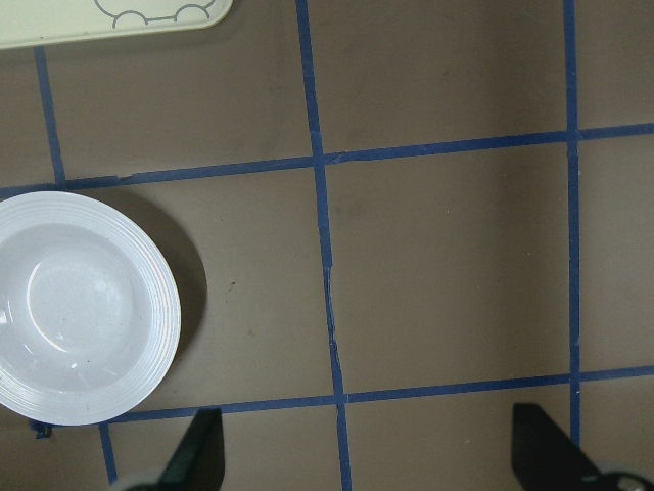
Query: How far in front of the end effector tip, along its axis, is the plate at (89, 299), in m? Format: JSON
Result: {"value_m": 0.301}
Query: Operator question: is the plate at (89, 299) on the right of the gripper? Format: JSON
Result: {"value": false}
